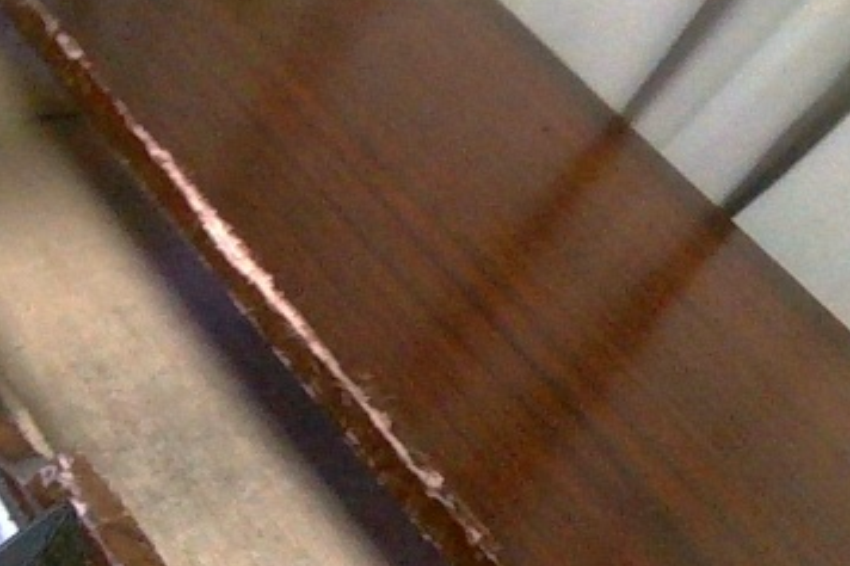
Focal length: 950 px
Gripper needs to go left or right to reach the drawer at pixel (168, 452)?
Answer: left
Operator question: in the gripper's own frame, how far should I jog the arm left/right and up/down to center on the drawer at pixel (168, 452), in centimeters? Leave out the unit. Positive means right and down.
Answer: -7.4, 11.2
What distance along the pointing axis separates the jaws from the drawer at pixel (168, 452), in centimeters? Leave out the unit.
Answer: 15.6
